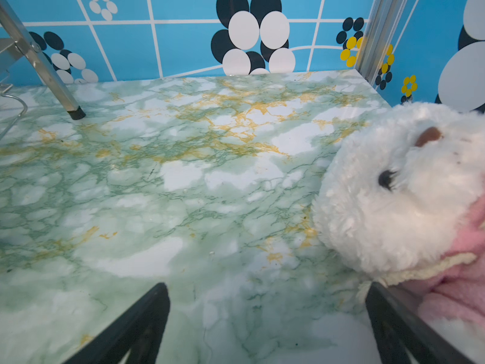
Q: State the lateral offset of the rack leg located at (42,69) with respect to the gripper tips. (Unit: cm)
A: My estimate is 25.4 centimetres left.
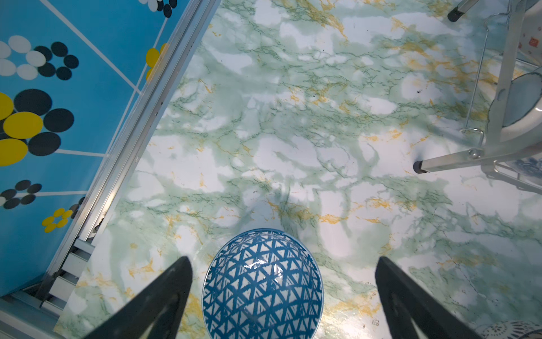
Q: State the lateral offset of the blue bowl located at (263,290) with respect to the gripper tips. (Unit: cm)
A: My estimate is 2.0 centimetres left.
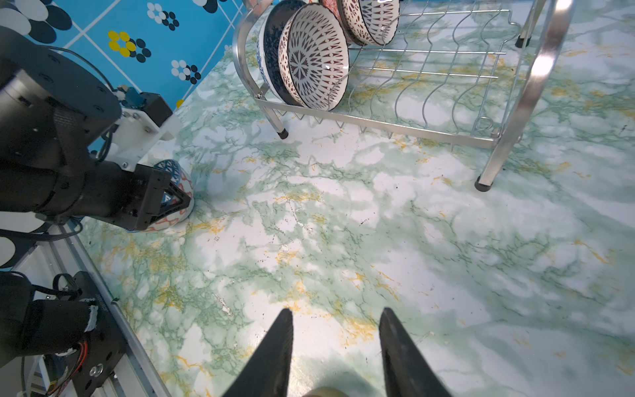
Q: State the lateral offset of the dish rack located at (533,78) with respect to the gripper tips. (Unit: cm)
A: My estimate is 14.4 centimetres right.
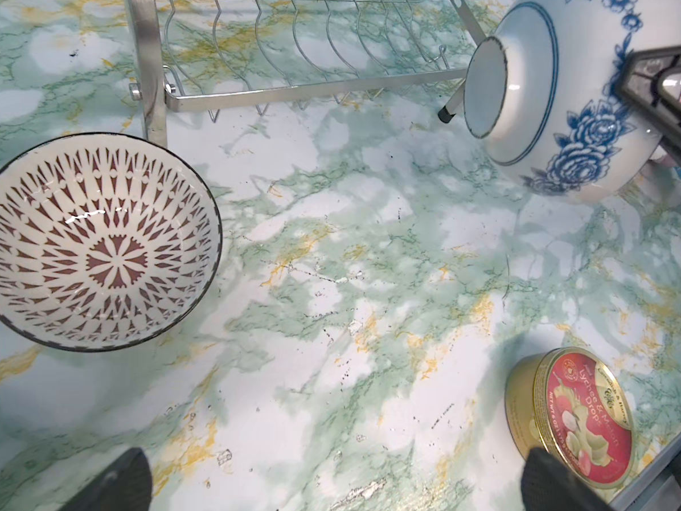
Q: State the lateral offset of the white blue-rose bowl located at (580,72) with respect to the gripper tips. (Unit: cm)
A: My estimate is 11.0 centimetres right.
